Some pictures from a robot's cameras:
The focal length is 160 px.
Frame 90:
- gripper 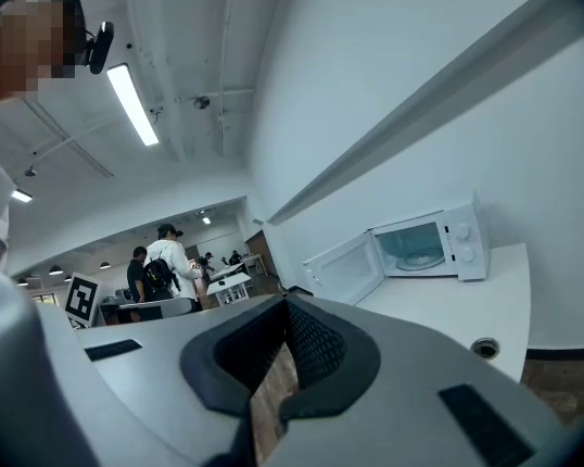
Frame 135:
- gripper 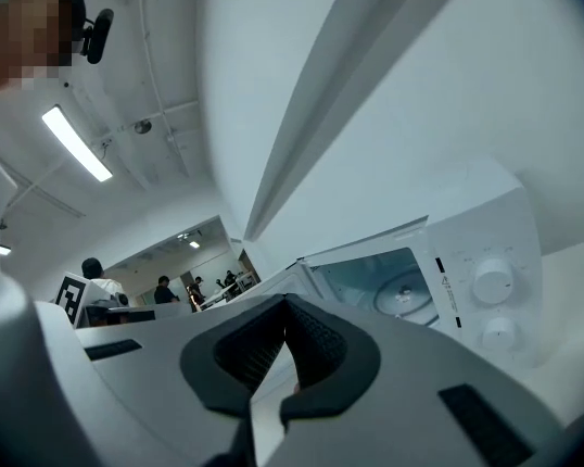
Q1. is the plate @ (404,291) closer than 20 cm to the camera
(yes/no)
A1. no

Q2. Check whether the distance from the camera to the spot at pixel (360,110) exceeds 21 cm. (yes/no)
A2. yes

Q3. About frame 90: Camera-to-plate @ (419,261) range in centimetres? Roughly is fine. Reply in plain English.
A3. Looking through the camera, the plate @ (419,261) is about 63 cm away.

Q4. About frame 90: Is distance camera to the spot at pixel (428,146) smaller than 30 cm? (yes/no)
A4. no

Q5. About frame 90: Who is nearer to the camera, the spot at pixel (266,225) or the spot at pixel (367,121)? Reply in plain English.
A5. Of the spot at pixel (367,121) and the spot at pixel (266,225), the one nearer the lens is the spot at pixel (367,121).

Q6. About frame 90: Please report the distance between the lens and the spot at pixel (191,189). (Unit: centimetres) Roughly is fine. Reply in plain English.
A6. The depth of the spot at pixel (191,189) is 284 cm.

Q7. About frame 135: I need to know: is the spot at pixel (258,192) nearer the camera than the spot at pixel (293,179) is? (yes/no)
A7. no

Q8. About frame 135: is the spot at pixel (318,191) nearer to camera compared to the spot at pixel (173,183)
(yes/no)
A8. yes

